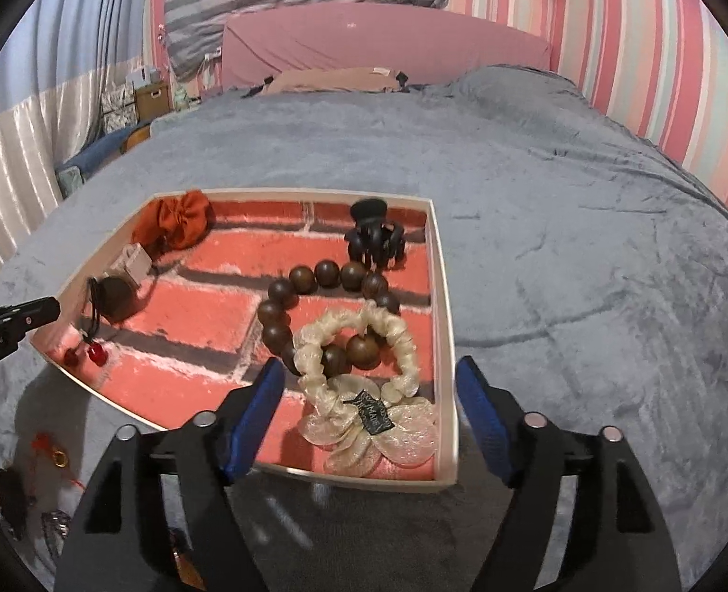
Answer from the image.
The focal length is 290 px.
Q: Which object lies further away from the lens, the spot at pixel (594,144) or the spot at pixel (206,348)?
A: spot at pixel (594,144)
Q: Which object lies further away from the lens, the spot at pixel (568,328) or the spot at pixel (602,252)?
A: spot at pixel (602,252)
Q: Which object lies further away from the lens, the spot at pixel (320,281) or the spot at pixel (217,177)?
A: spot at pixel (217,177)
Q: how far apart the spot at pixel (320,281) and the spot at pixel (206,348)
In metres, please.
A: 0.096
